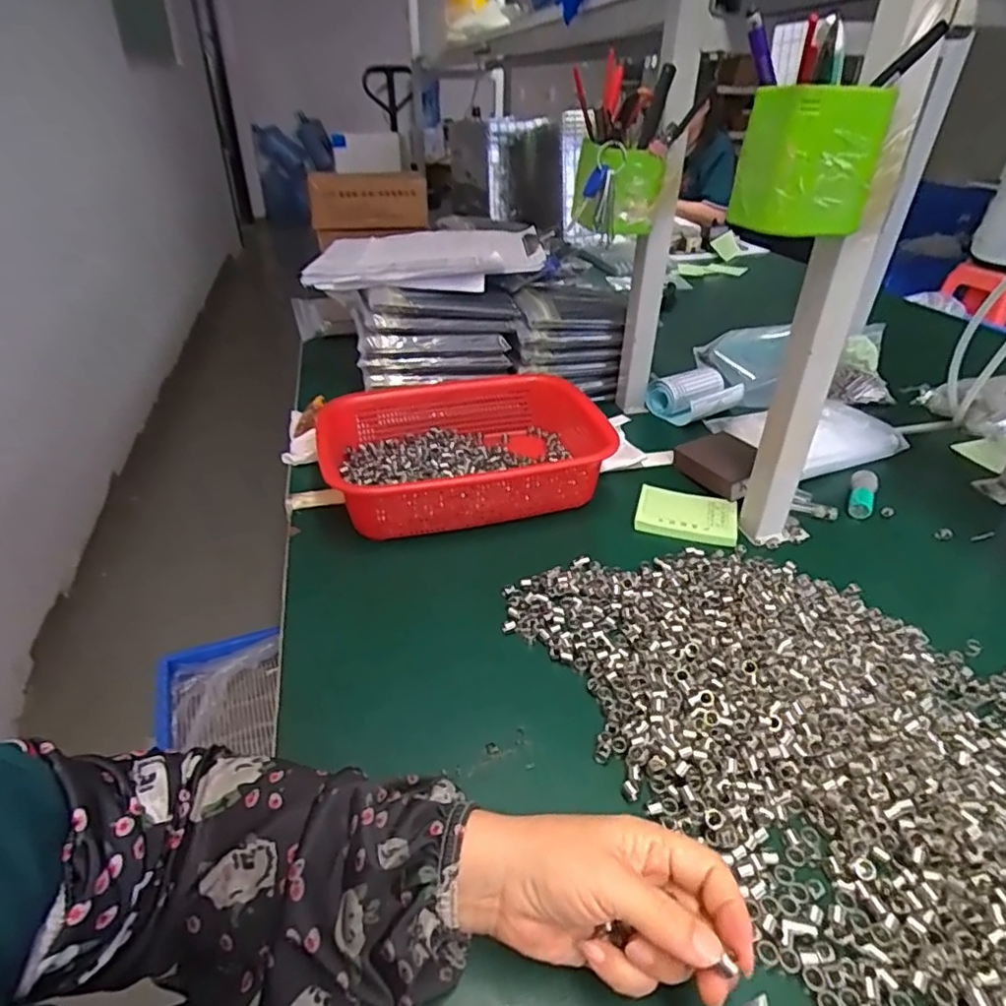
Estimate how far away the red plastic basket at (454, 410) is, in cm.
63.2
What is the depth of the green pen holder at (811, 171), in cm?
39.7
